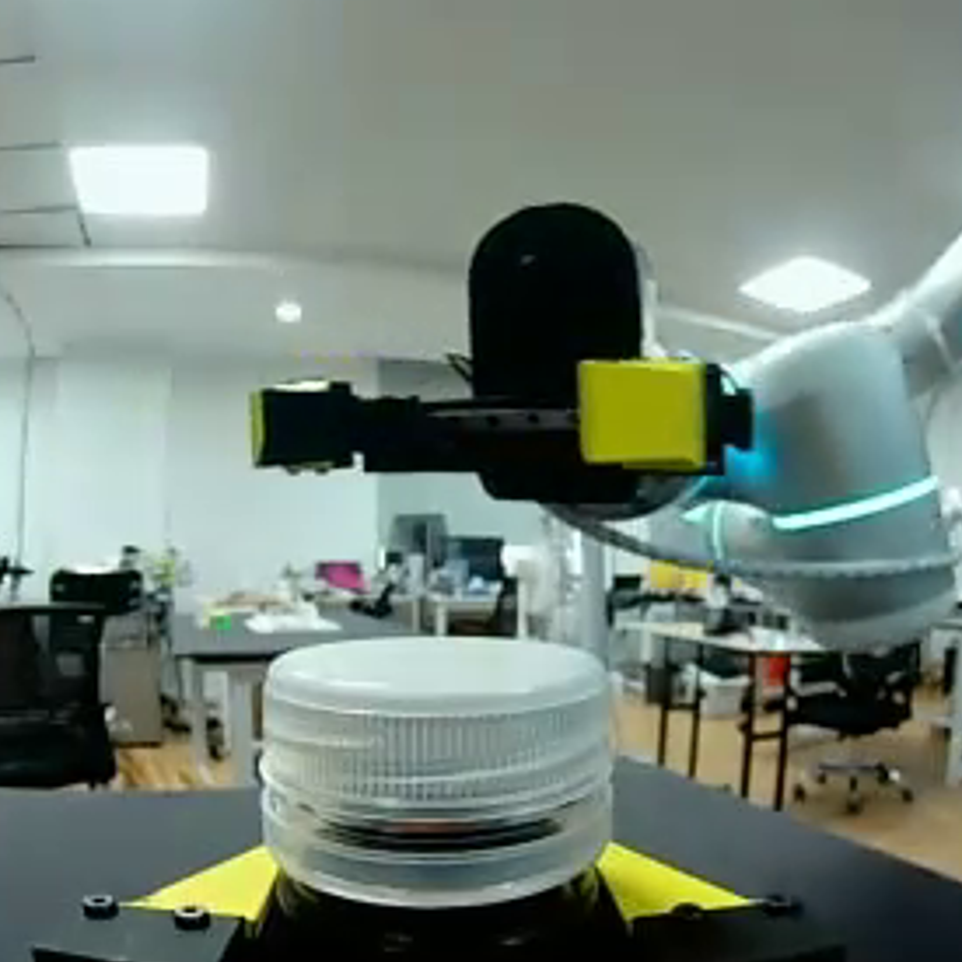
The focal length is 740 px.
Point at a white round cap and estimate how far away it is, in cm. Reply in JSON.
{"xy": [435, 767], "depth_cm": 7.8}
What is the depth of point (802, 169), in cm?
204.7
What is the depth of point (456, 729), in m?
0.079
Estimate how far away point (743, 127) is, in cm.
187.0
